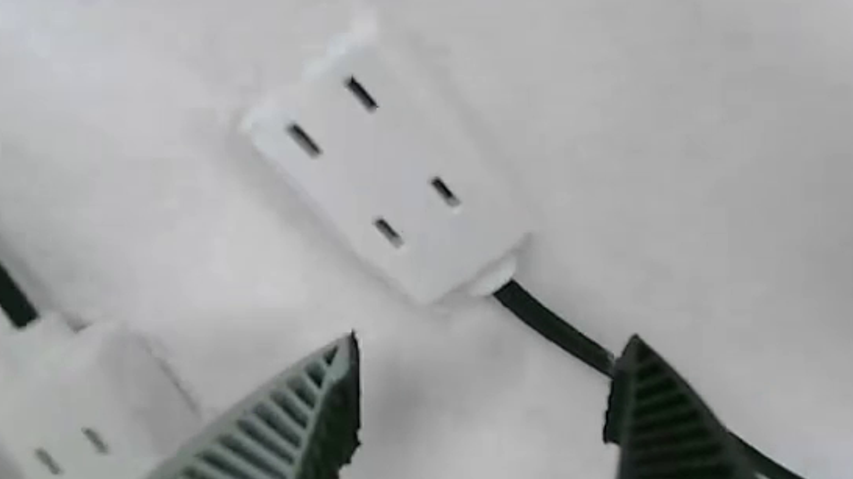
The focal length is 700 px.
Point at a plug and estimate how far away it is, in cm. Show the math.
Position in the image: (435, 197)
Edge pixels: (307, 70), (500, 283)
Size in pixels = √((500 − 307)² + (283 − 70)²) = 287 px
Real size ≈ 6.0 cm
Distance from the camera = focal length × real size ÷ size in pixels = 700 × 6.0 ÷ 287 = 14.6 cm
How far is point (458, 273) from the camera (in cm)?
15.0
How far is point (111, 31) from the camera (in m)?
0.14
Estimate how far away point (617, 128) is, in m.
0.14
